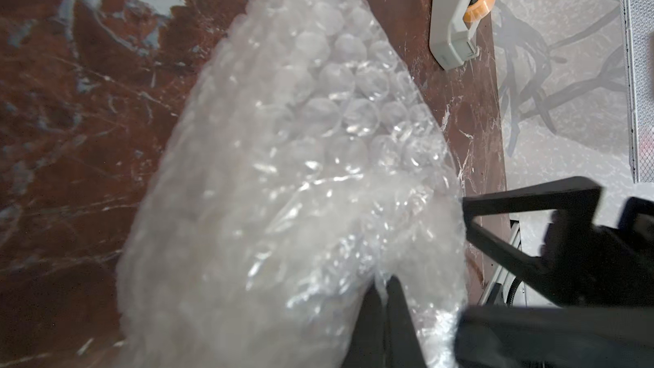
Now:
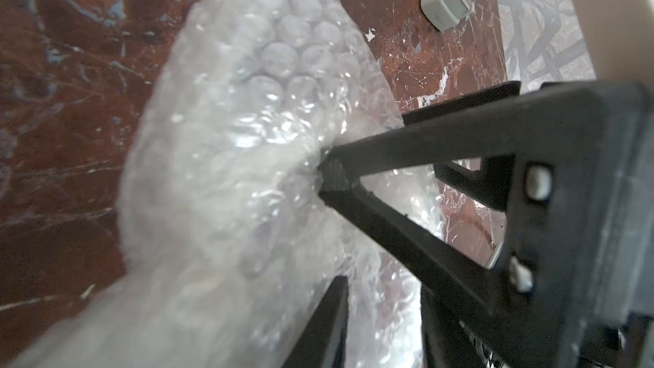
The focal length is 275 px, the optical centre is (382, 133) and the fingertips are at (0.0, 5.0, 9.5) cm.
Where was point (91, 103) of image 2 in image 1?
[115, 135]
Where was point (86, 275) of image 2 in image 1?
[86, 327]
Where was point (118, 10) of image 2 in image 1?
[153, 39]
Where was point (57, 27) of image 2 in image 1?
[91, 55]
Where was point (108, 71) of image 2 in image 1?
[136, 102]
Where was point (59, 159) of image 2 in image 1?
[74, 196]
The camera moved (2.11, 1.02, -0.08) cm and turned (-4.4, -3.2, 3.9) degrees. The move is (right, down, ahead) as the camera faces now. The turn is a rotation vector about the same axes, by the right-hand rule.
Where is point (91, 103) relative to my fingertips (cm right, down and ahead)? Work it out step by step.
In image 1: (115, 135)
Lens distortion: small
With the camera's turn undone = (115, 135) rotated by (4.4, 3.2, -3.9) degrees = (143, 131)
Shift in x = 143 - 91 = 52 px
Pixels from centre = 143 - 382 = -239 px
Depth = (focal length × move right - pixels from centre × move ahead) / shift = (275 × 2.11 - (-239) × (-0.08)) / 52 = (580.25 - 19.12) / 52 = 561.13 / 52 = 10.8 cm
Right of the camera = (x - centre x) × depth / focal length = (91 - 382) × 10.8 / 275 = -11.4 cm
Down from the camera = (y - centre y) × depth / focal length = (103 - 133) × 10.8 / 275 = -1.2 cm
Offset = (right, down, depth) - fingertips = (-11.4, -1.2, 10.8) - (0.0, 5.0, 9.5) = (-11.4, -6.2, 1.3) cm
Is that point where the fingertips would close? no
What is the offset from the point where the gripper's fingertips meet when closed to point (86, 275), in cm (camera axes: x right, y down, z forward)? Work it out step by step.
In image 1: (86, 327)
Lens distortion: small
With the camera's turn undone = (86, 327) rotated by (4.4, 3.2, -3.9) degrees = (142, 305)
Shift in x = 142 - 86 = 56 px
Pixels from centre = 142 - 382 = -240 px
Depth = (focal length × move right - pixels from centre × move ahead) / shift = (275 × 2.11 - (-240) × (-0.08)) / 56 = (580.25 - 19.2) / 56 = 561.05 / 56 = 10.0 cm
Right of the camera ≈ -10.8 cm
Down from the camera ≈ 4.9 cm
Offset = (right, down, depth) - fingertips = (-10.8, 4.9, 10.0) - (0.0, 5.0, 9.5) = (-10.8, -0.1, 0.5) cm
Is that point where the fingertips would close? no
